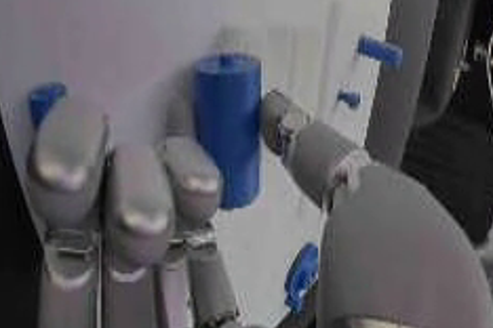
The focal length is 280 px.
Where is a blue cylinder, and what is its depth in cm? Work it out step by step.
Pixel: (228, 87)
Opposite edges: (196, 131), (258, 131)
Apparent size = 258 - 196 = 62 px
Physical size ≈ 3.1 cm
Depth = focal length * physical size / apparent size = 280 * 3.1 / 62 = 14.0 cm
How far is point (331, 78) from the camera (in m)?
0.233
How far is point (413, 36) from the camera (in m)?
0.434
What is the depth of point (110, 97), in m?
0.112
